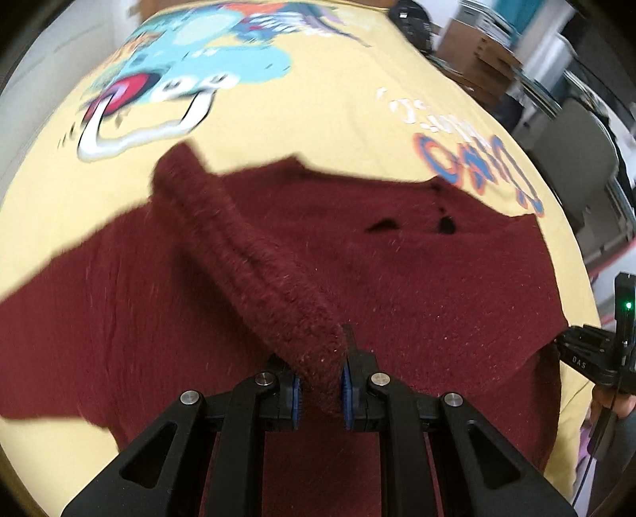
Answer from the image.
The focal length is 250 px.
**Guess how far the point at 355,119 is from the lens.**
Approx. 11.2 in.

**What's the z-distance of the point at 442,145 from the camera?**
Approx. 11.8 in.

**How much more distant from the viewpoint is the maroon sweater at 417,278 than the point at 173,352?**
Approx. 1.8 in.

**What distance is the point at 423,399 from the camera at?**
Approx. 2.6 in.

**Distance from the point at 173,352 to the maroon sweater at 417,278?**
Approx. 6.4 in.

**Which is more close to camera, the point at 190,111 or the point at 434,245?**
The point at 434,245.

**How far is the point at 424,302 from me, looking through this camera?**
Approx. 6.2 in.

